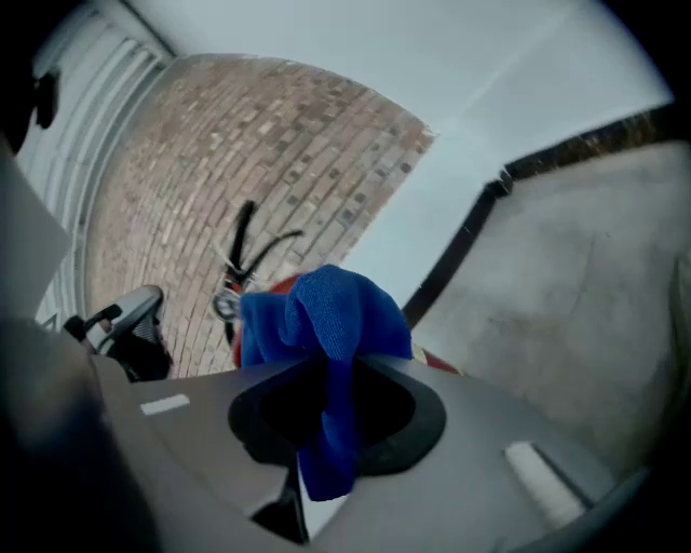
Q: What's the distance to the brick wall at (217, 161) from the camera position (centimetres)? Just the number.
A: 46.7
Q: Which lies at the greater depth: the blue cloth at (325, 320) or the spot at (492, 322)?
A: spot at (492, 322)
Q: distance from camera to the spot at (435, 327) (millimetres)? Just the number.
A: 439
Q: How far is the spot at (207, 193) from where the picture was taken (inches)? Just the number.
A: 19.0
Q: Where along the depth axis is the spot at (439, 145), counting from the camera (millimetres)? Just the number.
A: 473
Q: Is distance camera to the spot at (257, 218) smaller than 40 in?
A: Yes.
